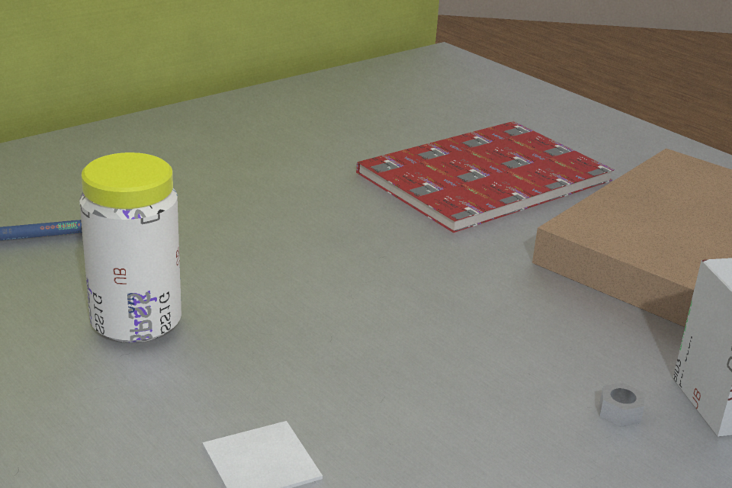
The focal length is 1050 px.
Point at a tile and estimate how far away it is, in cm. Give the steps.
Location: (262, 458)
Edge pixels: (217, 472), (305, 449)
Apparent span = √((305 − 217)² + (472 − 449)²) = 91 px
Actual span ≈ 5.4 cm
Depth = focal length × actual span ÷ apparent span = 1050 × 5.4 ÷ 91 = 62.3 cm
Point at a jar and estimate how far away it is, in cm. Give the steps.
Location: (131, 246)
Edge pixels: (126, 152), (133, 341)
Apparent span = √((133 − 126)² + (341 − 152)²) = 189 px
Actual span ≈ 12.6 cm
Depth = focal length × actual span ÷ apparent span = 1050 × 12.6 ÷ 189 = 70.0 cm
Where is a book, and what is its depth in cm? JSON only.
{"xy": [483, 174], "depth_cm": 95.4}
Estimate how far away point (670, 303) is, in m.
0.769
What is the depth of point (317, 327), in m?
0.742
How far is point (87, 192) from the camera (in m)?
0.665
